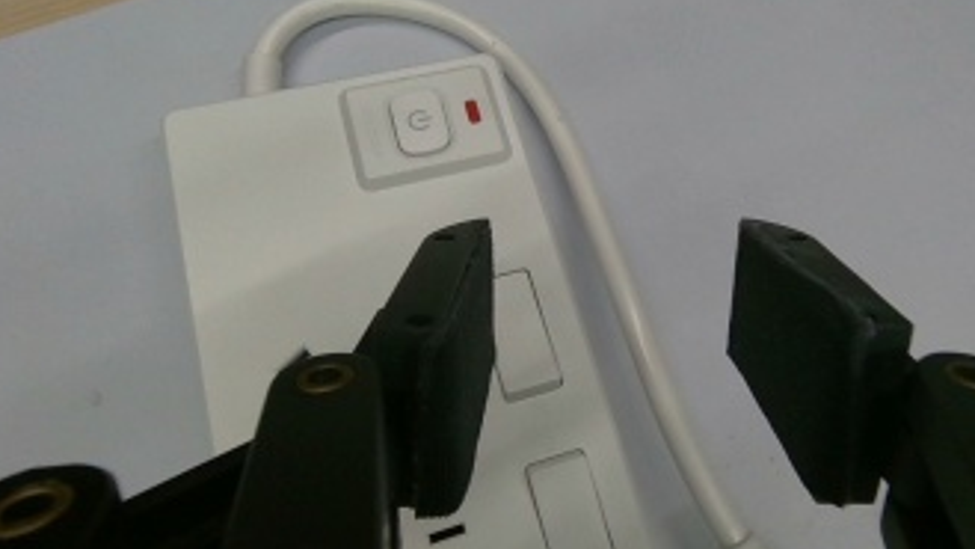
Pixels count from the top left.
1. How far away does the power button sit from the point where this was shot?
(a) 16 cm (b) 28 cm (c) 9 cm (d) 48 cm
(a) 16 cm
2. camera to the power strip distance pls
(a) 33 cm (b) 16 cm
(b) 16 cm
